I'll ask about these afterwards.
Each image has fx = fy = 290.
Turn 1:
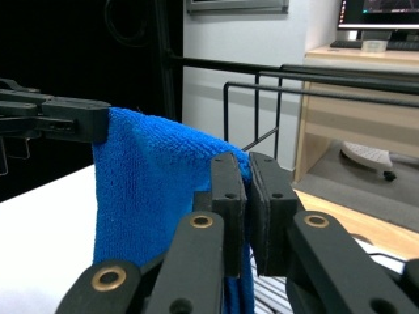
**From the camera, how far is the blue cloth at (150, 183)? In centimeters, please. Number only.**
17.0

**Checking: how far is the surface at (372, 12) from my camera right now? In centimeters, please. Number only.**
149.3

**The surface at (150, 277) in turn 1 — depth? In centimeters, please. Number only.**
6.5

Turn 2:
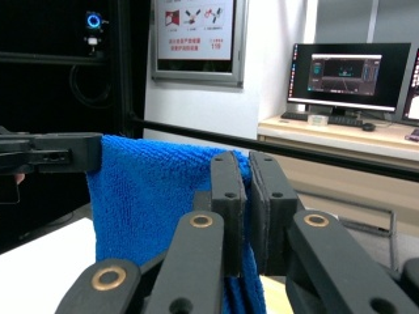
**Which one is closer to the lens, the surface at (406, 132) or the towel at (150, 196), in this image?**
towel at (150, 196)

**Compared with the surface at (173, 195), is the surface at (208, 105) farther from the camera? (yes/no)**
yes

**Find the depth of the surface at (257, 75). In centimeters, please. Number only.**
144.1

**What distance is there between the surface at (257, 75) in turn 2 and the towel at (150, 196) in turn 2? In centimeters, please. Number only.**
137.4

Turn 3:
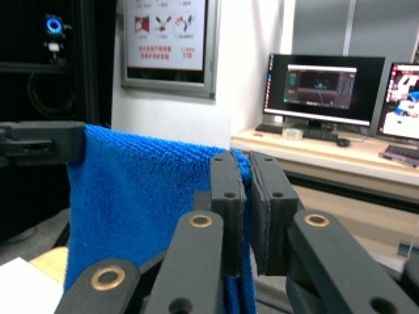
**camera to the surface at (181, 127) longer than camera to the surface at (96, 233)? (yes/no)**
yes

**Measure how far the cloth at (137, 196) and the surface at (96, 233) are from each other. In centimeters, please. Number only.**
4.6

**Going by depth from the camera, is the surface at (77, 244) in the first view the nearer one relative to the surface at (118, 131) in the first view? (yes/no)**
no

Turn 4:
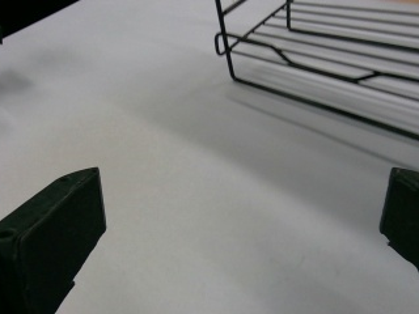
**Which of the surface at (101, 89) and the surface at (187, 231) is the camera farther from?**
surface at (101, 89)

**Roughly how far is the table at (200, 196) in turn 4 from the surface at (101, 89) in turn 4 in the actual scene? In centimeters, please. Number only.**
20.0

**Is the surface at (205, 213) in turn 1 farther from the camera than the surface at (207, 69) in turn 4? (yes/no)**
no

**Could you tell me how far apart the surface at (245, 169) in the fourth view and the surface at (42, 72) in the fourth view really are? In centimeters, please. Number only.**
33.0

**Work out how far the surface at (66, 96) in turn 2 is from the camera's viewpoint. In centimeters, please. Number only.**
147.0

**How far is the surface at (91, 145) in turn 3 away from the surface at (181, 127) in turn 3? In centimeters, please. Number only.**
139.7

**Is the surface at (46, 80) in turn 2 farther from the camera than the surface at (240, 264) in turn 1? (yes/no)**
yes

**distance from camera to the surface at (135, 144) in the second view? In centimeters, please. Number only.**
17.6

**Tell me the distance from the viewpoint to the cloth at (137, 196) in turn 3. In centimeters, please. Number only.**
17.1

